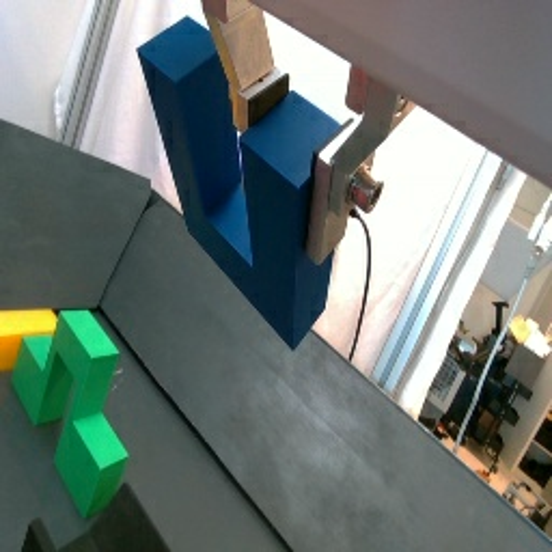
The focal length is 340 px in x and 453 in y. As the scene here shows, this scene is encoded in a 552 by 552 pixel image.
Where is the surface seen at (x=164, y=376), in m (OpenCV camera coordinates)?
(-0.154, 0.108, 0.497)

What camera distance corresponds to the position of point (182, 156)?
17.5cm

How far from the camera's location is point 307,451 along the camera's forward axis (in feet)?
1.440

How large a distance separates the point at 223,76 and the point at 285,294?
83mm

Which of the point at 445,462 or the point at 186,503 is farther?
the point at 445,462

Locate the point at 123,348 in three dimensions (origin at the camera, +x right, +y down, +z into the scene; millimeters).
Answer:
(-227, 82, 524)

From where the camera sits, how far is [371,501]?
0.409 meters

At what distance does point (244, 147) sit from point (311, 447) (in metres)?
0.381

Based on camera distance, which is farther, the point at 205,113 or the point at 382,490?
the point at 382,490

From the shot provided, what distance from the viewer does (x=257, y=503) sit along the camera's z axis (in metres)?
0.411

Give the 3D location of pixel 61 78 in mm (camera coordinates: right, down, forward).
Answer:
(-567, -408, 910)

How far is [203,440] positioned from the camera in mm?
453

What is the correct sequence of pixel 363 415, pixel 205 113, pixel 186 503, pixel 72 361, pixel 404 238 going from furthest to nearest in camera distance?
pixel 404 238
pixel 363 415
pixel 186 503
pixel 72 361
pixel 205 113

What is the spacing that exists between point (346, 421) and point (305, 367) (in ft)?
0.265

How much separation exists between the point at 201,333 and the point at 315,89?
402 mm

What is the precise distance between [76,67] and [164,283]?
0.619 metres

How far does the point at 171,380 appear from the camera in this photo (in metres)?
0.493

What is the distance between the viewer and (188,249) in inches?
24.11

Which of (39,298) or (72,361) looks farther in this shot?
(39,298)

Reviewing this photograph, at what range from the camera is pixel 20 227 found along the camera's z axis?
0.465 meters

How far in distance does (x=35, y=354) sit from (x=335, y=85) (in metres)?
0.563

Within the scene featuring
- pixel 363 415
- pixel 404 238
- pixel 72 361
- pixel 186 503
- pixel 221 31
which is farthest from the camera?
pixel 404 238

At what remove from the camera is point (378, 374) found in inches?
21.08
